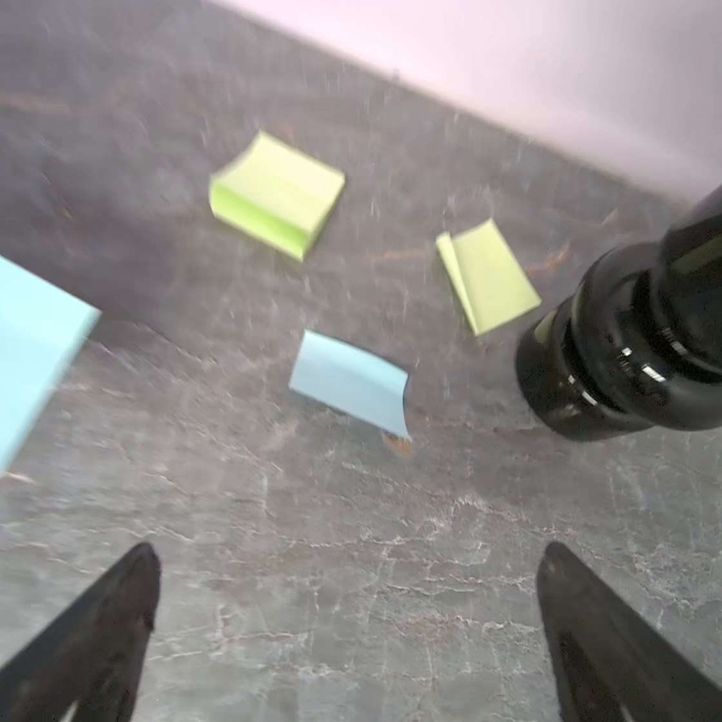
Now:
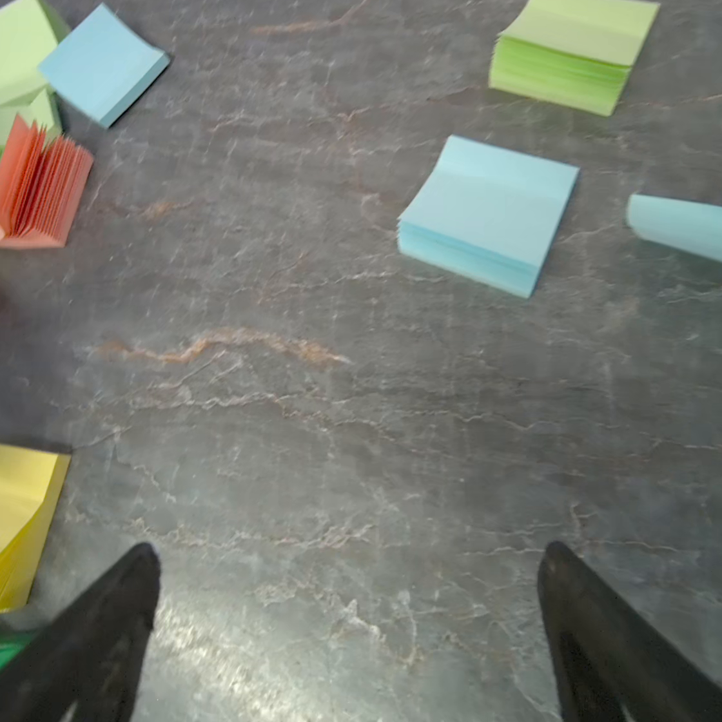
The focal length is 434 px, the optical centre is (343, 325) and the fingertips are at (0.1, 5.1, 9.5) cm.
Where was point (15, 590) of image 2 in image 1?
out of view
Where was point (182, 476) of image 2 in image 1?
out of view
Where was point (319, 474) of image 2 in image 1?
out of view
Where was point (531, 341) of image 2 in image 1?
[209, 457]
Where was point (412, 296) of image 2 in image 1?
[107, 411]
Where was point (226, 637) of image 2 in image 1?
out of view
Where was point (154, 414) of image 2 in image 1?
out of view
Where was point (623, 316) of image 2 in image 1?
[284, 435]
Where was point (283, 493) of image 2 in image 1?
out of view
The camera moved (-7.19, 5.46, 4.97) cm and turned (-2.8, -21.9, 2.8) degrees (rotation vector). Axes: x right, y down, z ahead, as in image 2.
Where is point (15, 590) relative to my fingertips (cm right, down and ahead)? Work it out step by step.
In image 1: out of view, so can't triangulate
Estimated depth ≈ 23.5 cm
Right of the camera ≈ -17.8 cm
Down from the camera ≈ 13.4 cm
From the fingertips = (right, down, depth) - fingertips = (-17.8, 13.4, 23.5) - (0.1, 5.1, 9.5) = (-17.9, 8.3, 14.0) cm
Between the fingers? no
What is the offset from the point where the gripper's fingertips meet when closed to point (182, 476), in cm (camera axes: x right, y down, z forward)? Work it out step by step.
In image 1: out of view, so can't triangulate
Estimated depth ≈ 24.5 cm
Right of the camera ≈ -9.1 cm
Down from the camera ≈ 8.0 cm
From the fingertips = (right, down, depth) - fingertips = (-9.1, 8.0, 24.5) - (0.1, 5.1, 9.5) = (-9.2, 2.9, 15.0) cm
Between the fingers? no
